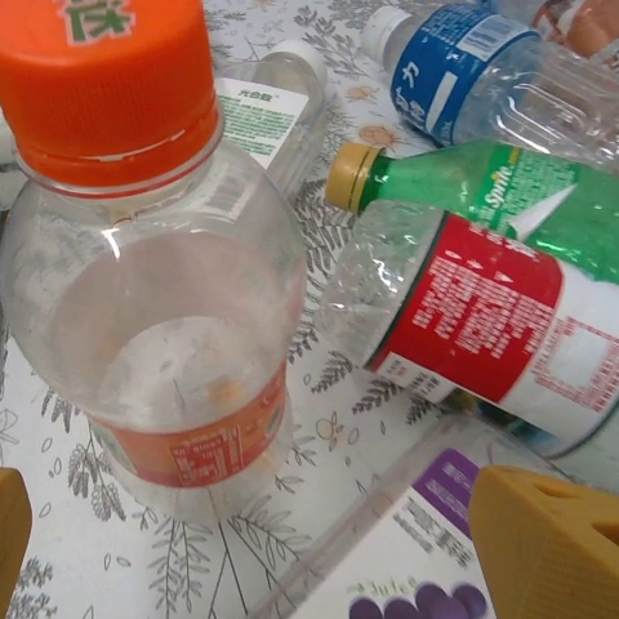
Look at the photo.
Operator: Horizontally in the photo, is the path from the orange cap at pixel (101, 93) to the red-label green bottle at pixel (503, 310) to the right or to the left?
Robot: Right.
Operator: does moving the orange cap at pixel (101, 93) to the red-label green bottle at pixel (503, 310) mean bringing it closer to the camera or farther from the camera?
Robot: Farther.
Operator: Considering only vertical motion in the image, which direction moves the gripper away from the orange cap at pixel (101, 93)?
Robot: Down.
